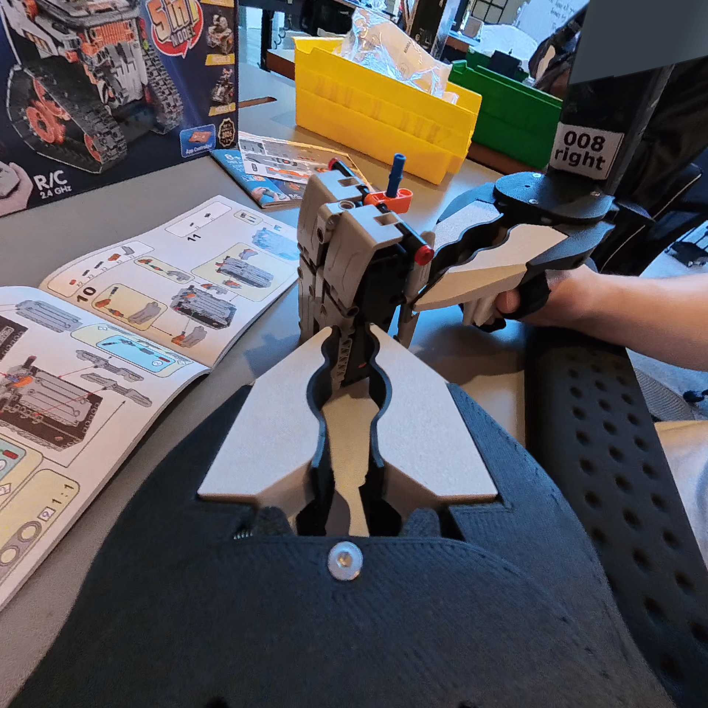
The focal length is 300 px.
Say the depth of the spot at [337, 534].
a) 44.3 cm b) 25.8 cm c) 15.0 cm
c)
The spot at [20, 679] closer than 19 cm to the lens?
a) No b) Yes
b)
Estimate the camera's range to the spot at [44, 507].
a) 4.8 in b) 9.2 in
a)
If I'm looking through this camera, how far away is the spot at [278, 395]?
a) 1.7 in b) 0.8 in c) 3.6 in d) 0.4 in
c)
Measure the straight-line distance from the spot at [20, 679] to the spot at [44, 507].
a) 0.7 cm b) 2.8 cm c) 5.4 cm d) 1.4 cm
c)
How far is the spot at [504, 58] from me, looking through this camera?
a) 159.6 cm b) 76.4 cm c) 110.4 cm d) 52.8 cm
c)
